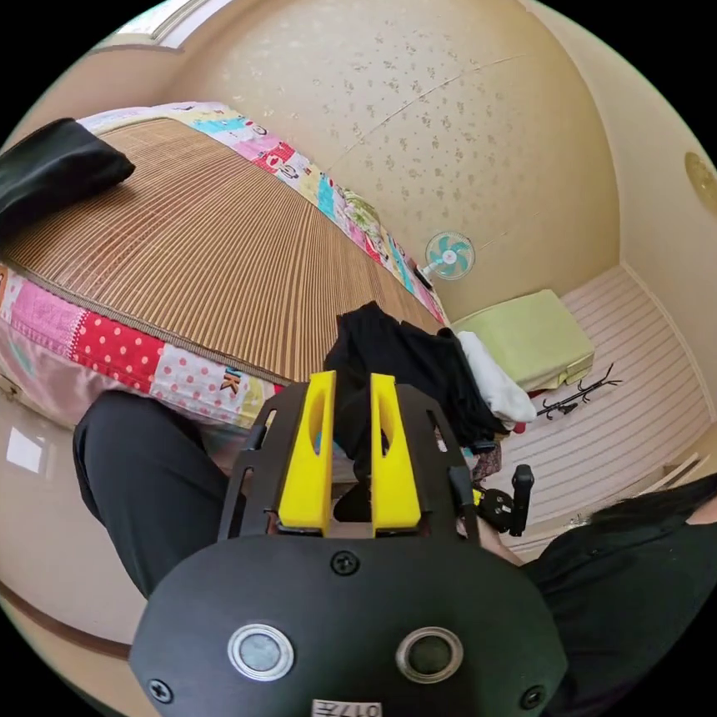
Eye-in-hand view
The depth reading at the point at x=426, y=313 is 136.1 cm.
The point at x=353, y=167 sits 139.4 cm from the camera.
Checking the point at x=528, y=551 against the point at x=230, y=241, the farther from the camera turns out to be the point at x=528, y=551.
